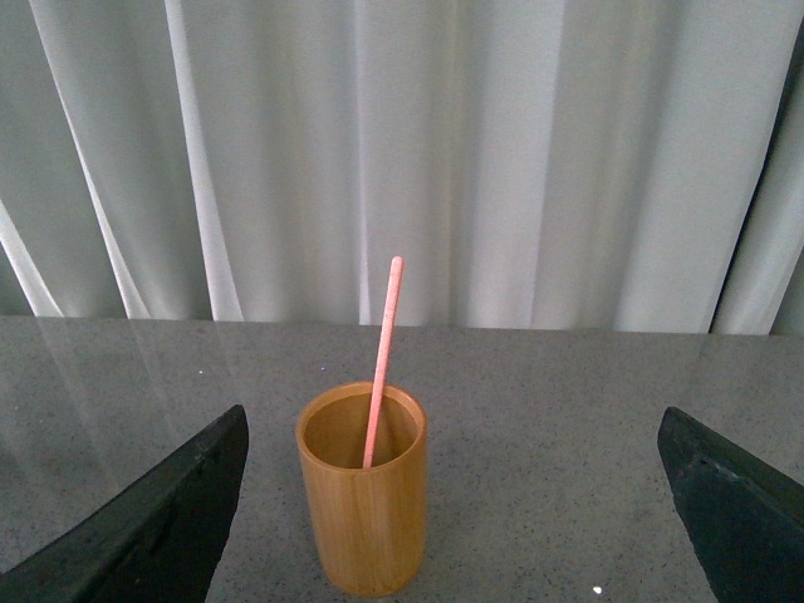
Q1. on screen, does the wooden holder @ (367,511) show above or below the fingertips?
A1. below

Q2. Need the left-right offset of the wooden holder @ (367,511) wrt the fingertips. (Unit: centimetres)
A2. 2.9 cm left

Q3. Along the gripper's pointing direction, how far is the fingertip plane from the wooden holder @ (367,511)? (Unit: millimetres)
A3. about 121 mm

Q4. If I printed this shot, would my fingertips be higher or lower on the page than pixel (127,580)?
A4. higher

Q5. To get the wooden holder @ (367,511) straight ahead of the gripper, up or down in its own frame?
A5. down

